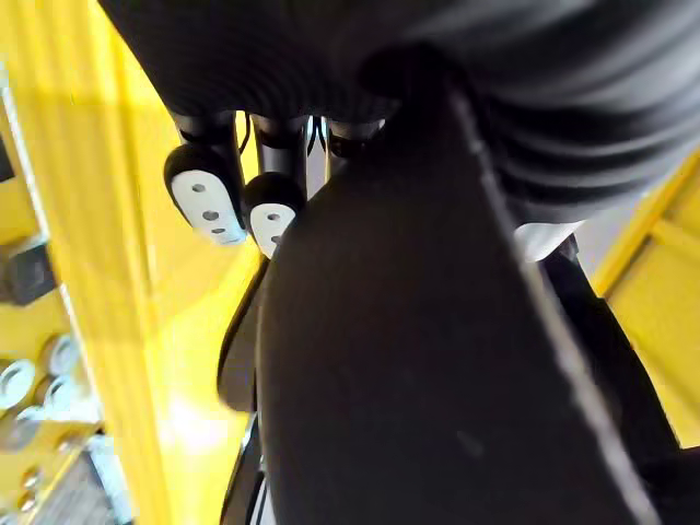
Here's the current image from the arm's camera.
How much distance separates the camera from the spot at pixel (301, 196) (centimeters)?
11.9 cm
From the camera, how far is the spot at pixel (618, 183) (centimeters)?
6.4 cm
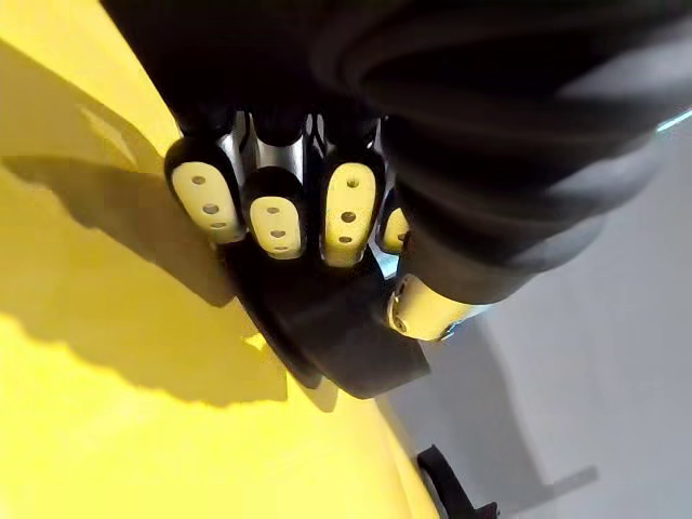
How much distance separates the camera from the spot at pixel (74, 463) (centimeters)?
5.8 cm
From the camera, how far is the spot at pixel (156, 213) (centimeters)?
9.8 cm
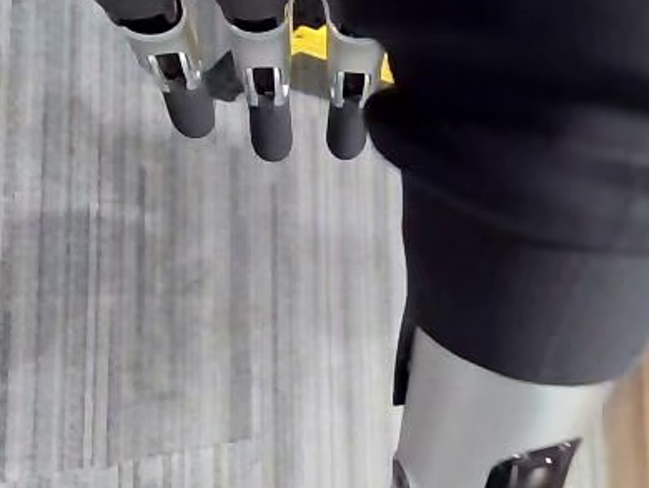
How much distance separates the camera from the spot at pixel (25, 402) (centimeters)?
57.7 cm
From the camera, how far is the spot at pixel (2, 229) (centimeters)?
57.7 cm
